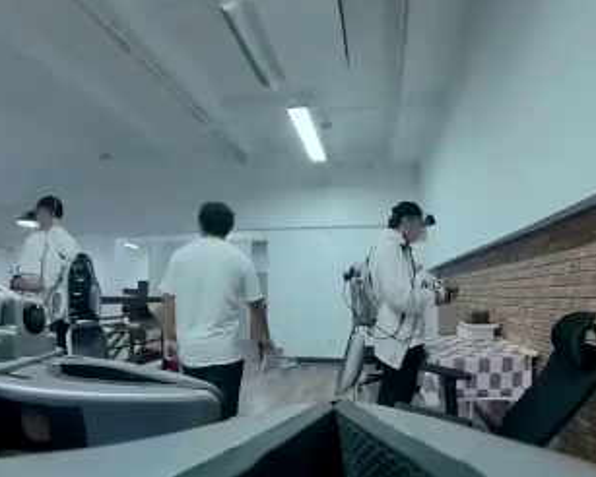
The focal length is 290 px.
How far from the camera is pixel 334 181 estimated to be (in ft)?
15.342

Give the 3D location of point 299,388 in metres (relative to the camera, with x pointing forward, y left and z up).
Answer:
(3.122, 0.005, -1.723)

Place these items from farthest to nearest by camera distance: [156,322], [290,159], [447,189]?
1. [290,159]
2. [156,322]
3. [447,189]

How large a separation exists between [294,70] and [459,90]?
1.412 meters

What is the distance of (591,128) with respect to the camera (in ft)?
2.307

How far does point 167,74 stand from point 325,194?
2.783 meters

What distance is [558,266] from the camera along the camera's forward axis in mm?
1106

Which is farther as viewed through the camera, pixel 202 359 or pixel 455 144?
pixel 455 144

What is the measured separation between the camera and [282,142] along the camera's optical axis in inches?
169.67

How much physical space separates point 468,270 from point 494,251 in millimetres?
644

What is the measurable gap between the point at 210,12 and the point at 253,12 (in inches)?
27.87

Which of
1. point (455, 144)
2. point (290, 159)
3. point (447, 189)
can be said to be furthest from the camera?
point (290, 159)

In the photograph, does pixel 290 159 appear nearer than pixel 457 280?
No

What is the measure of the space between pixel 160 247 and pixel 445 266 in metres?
4.821

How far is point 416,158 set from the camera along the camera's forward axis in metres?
4.217

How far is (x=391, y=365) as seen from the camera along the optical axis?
154.4cm

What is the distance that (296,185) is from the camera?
4.796 metres

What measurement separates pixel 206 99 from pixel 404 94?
2.262m

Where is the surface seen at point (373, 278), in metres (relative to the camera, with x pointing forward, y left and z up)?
(1.703, -0.452, -0.238)

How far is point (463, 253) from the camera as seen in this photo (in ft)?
7.560

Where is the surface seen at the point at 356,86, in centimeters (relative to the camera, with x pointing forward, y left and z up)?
(293.7, -59.3, 164.7)

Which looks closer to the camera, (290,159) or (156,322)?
(156,322)

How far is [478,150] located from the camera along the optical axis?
1.856 meters
